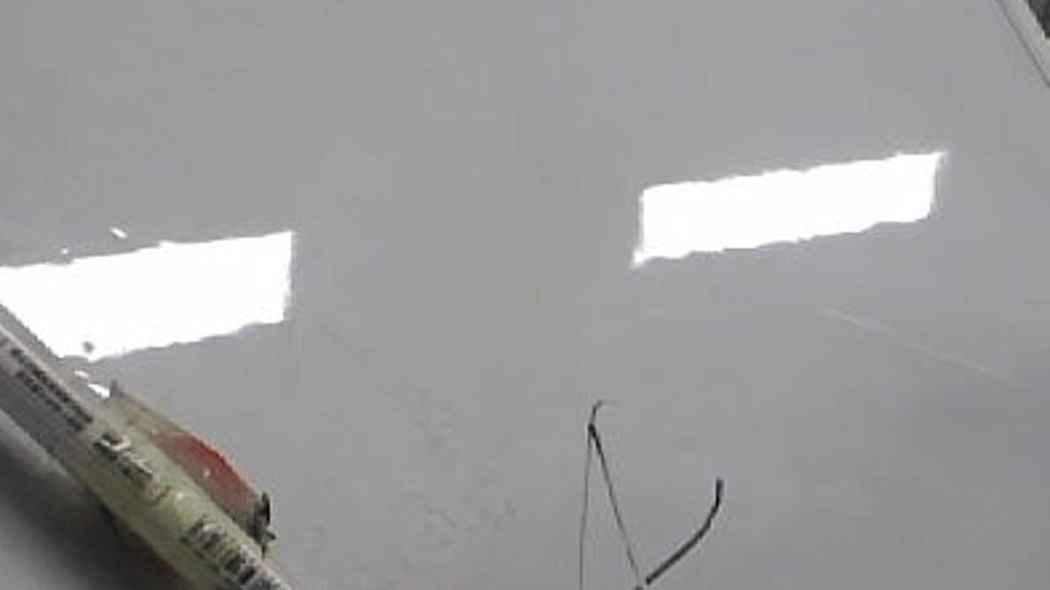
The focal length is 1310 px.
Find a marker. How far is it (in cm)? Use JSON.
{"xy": [100, 436], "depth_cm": 26.7}
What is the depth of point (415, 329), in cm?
34.4
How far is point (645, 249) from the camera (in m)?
0.40
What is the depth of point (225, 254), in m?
0.32
